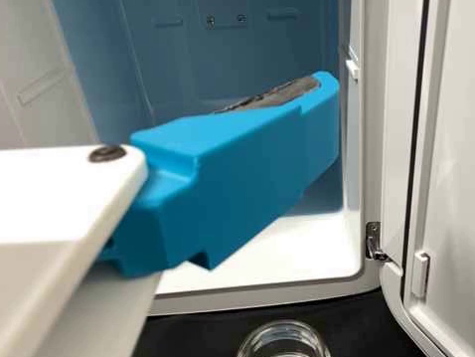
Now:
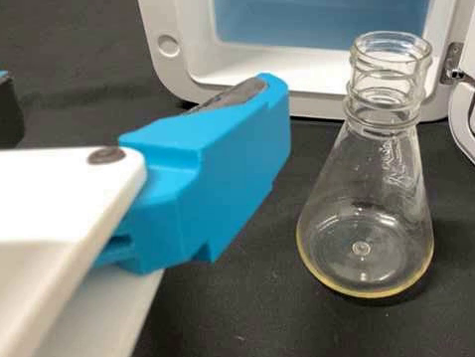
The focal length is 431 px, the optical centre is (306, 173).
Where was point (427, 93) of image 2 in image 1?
[355, 271]
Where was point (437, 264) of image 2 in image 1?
out of view
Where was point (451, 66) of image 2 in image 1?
[373, 245]
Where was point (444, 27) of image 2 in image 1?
[358, 208]
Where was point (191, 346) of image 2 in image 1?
out of view
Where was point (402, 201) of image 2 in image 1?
out of view
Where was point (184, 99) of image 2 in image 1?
hidden
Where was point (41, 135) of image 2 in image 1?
out of view
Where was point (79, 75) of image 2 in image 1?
out of view
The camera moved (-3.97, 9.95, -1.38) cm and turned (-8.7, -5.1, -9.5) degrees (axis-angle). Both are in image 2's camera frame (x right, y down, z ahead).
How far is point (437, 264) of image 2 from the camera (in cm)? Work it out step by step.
In image 1: out of view, so can't triangulate
Depth ≈ 27.1 cm
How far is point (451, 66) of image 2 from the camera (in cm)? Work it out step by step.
In image 1: (373, 245)
Lens distortion: small
With the camera's turn undone = (373, 245) rotated by (8.7, 5.1, 9.5) degrees = (404, 193)
Shift in y = 193 − 66 = 127 px
Pixels from centre = 193 − 173 = 20 px
Depth = (focal length × move down − pixels from centre × move ahead) ÷ shift = (431 × 9.95 − 20 × (-1.38)) ÷ 127 = (4288.45 − (-27.6)) ÷ 127 = 4316.05 ÷ 127 = 34.0 cm
